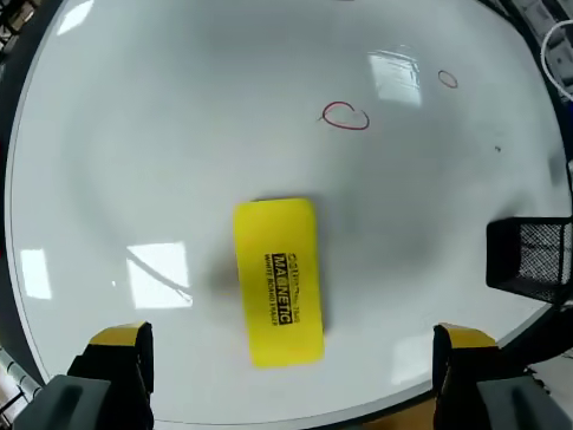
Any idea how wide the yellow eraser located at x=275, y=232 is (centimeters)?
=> 5 centimeters
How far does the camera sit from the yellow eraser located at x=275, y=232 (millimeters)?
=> 145 millimeters
